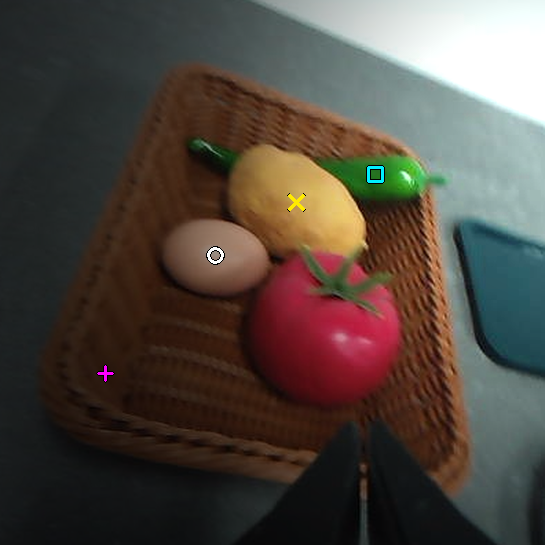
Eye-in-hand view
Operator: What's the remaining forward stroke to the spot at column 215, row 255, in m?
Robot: 0.223 m
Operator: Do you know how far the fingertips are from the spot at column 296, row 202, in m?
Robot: 0.267 m
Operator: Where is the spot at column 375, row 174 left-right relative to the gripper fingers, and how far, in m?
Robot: 0.007 m right
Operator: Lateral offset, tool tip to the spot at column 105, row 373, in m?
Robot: 0.119 m left
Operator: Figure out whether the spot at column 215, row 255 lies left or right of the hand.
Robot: left
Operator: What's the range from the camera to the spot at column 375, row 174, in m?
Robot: 0.433 m
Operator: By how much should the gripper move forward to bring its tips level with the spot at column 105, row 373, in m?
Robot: 0.150 m
